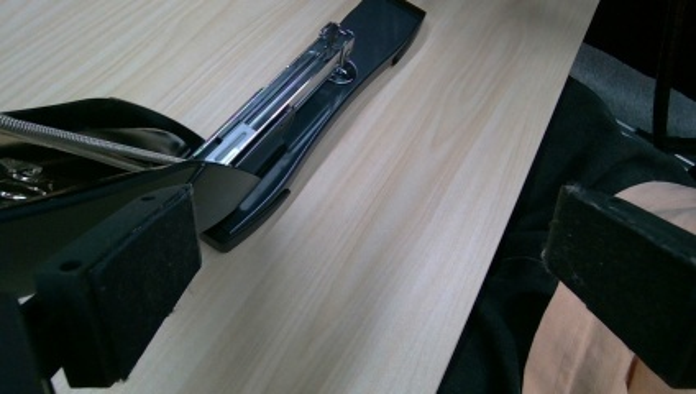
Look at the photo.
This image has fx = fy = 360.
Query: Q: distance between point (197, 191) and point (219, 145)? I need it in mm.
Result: ~55 millimeters
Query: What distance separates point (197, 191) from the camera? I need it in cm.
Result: ~12.4 centimeters
